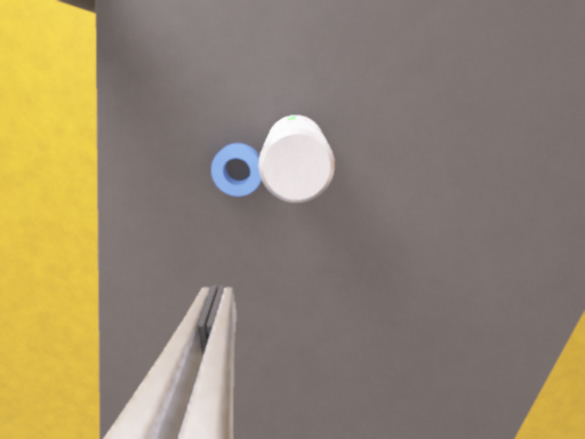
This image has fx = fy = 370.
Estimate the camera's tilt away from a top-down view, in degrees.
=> 21°
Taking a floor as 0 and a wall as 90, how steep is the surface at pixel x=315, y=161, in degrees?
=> 0°
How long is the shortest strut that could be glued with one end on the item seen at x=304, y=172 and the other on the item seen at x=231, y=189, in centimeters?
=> 1.1 cm
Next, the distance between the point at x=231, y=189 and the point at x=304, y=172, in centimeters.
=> 13.9 cm
